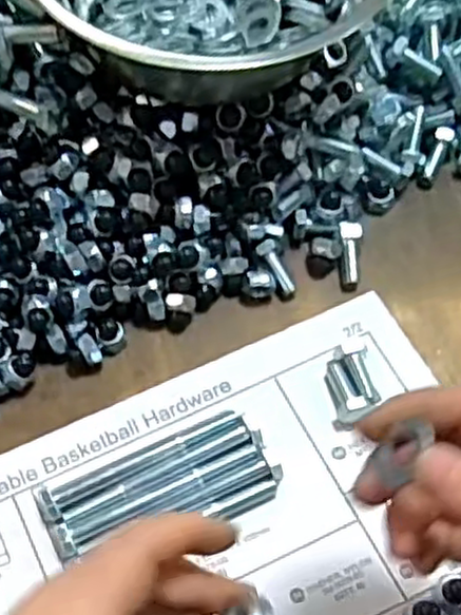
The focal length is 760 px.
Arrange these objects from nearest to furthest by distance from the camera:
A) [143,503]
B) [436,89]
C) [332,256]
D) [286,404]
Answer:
[143,503], [286,404], [332,256], [436,89]

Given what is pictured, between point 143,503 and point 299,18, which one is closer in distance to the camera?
point 143,503

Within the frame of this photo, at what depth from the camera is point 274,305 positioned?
0.429 meters

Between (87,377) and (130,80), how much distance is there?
0.156 metres

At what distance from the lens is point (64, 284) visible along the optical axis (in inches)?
16.03

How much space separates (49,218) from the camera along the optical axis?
1.366 feet

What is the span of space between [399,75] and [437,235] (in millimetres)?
102

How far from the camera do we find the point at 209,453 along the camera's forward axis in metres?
0.371

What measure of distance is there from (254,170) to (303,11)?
8.1 centimetres

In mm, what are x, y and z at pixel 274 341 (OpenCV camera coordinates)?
(24, 19, 414)

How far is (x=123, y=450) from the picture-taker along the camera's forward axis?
379 millimetres

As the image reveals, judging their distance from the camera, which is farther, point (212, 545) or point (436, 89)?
point (436, 89)

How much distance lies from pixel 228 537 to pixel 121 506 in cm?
12.3

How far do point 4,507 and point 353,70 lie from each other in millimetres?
306

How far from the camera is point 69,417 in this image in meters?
0.398

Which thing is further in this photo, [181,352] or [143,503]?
[181,352]

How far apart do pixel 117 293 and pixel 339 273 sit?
0.405 feet

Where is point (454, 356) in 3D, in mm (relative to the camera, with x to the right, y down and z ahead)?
(118, 27, 413)

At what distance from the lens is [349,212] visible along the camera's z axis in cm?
44.9

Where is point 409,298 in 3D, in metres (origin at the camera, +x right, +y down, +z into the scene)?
(0.098, -0.004, 0.432)

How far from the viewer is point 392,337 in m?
0.415

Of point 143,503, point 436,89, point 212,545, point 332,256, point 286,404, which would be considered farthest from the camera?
point 436,89

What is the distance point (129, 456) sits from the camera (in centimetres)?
37.3
